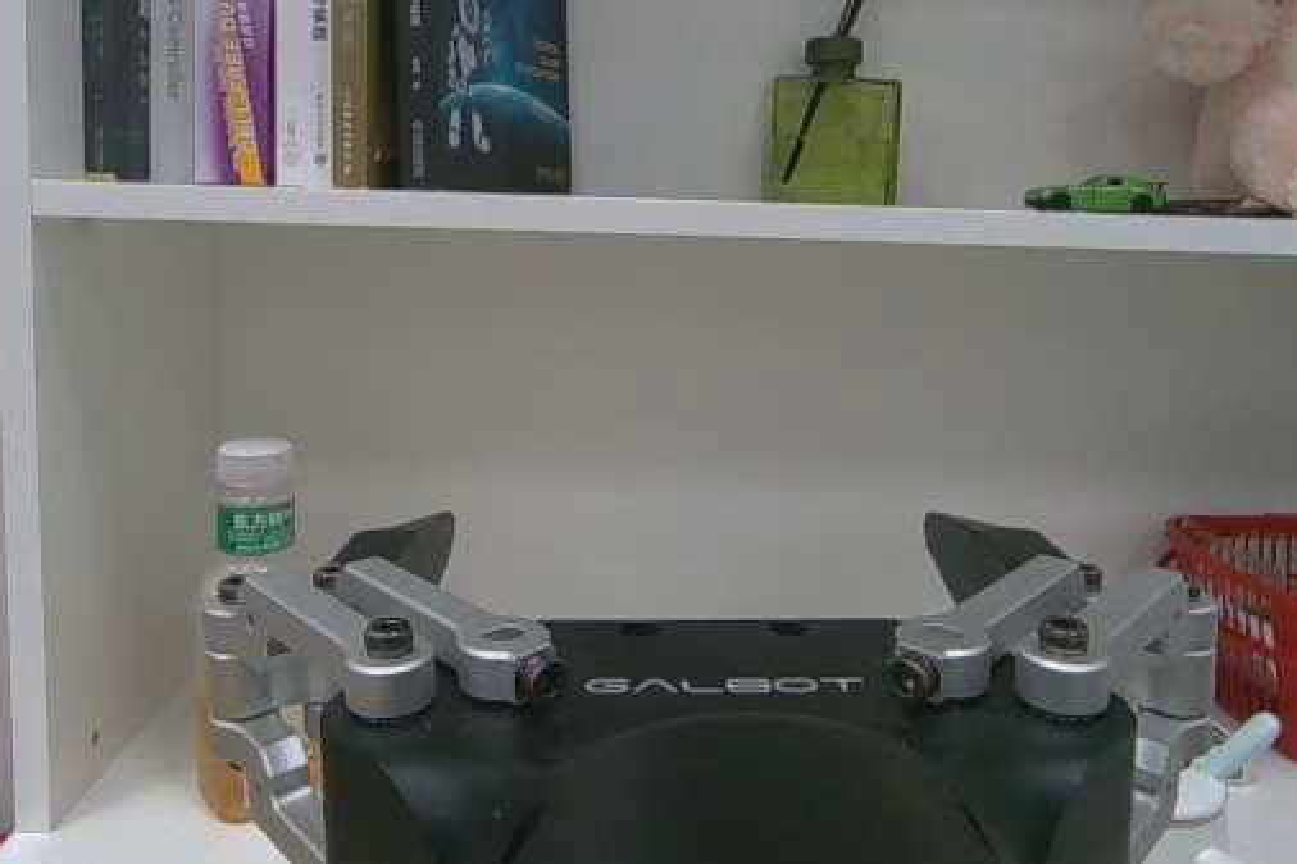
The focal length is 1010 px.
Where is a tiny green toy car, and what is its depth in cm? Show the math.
Location: (1098, 193)
Endpoints: (1024, 194), (1167, 194)
Size in pixels = 1167 - 1024 = 143 px
True size ~ 8.4 cm
Depth = focal length * true size / size in pixels = 1010 * 8.4 / 143 = 59.3 cm
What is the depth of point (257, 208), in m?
0.502
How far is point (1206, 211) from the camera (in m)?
0.630
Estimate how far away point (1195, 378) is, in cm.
77.3
